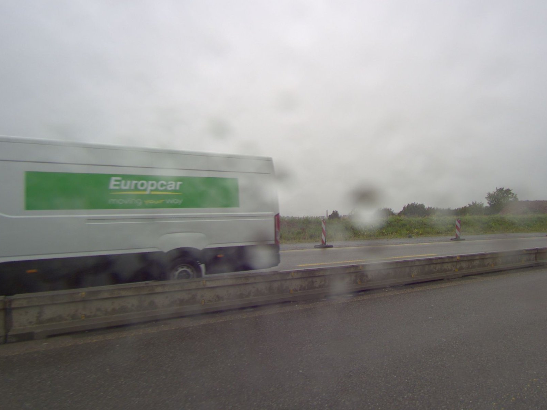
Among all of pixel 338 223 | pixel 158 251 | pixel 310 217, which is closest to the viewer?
pixel 158 251

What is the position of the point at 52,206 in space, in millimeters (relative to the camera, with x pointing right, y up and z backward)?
(-3306, -30, -5237)

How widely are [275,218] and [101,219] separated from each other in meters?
3.09

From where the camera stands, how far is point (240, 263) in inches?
259

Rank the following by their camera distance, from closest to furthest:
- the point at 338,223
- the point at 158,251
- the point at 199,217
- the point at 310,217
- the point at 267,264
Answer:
the point at 158,251
the point at 199,217
the point at 267,264
the point at 310,217
the point at 338,223

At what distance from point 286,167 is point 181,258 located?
109 inches

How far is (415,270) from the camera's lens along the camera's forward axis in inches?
281

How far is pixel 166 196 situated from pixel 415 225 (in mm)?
27168

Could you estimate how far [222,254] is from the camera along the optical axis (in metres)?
6.36

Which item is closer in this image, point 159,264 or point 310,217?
point 159,264

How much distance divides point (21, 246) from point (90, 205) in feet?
3.35

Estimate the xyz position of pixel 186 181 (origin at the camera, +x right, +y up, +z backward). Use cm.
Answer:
(-156, 40, -614)

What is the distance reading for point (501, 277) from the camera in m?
7.88

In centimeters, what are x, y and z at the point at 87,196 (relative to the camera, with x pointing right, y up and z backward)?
(-292, 13, -544)

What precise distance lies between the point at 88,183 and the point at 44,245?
1056 millimetres

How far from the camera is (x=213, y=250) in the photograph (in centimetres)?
631

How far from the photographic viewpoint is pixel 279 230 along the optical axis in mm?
6970

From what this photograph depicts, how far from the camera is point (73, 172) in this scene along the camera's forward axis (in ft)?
17.7

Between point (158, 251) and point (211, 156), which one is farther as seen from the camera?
point (211, 156)

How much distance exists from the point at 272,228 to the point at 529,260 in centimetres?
616

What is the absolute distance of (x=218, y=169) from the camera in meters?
6.47

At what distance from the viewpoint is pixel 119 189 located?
5.65 m

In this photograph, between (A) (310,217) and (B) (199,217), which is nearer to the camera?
(B) (199,217)
